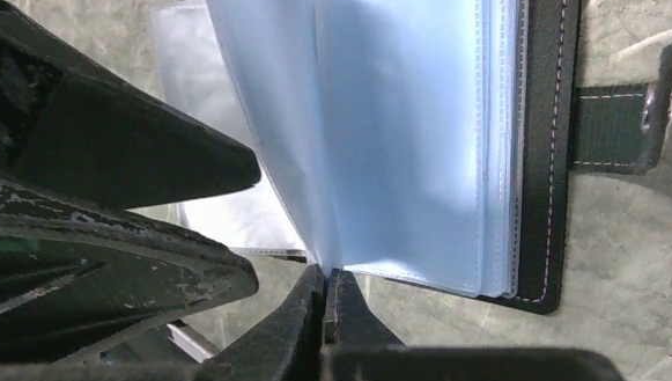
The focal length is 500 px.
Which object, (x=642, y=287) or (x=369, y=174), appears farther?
(x=369, y=174)

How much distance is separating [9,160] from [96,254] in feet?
0.190

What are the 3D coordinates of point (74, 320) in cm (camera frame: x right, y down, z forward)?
(-6.2, 3.1, 12.0)

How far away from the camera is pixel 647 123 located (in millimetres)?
120

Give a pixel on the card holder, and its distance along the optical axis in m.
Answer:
(538,118), 0.134 m

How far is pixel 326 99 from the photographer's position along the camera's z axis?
16.1 cm

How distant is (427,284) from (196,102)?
12.2cm

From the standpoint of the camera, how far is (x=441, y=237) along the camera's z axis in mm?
151

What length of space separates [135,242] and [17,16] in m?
0.071

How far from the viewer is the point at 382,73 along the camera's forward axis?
6.02 inches

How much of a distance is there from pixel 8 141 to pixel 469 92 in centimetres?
12.7

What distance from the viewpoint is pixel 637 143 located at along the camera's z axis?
0.399ft

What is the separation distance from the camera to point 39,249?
0.104m

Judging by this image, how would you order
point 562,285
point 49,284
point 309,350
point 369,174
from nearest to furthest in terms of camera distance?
1. point 309,350
2. point 49,284
3. point 562,285
4. point 369,174

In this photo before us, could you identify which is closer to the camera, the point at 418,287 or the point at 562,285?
the point at 562,285

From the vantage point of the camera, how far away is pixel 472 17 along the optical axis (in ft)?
0.450

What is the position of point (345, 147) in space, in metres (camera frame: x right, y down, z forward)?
(0.003, -0.014, 0.162)

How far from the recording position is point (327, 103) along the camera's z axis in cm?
16.2
